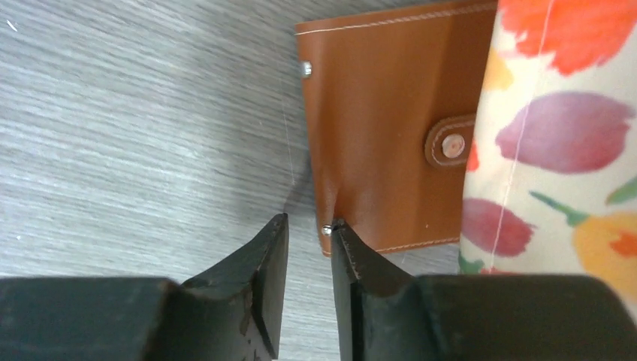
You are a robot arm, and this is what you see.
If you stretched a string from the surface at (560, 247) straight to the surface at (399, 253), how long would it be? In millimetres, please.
About 94 millimetres, straight-line.
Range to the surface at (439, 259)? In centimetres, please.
I'd say 18.1 centimetres.
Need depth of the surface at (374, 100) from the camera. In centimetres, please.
12.7 centimetres, roughly.
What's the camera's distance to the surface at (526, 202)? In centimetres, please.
About 9.0 centimetres from the camera.
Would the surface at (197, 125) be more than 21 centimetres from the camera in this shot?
no
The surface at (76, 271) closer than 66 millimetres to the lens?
no
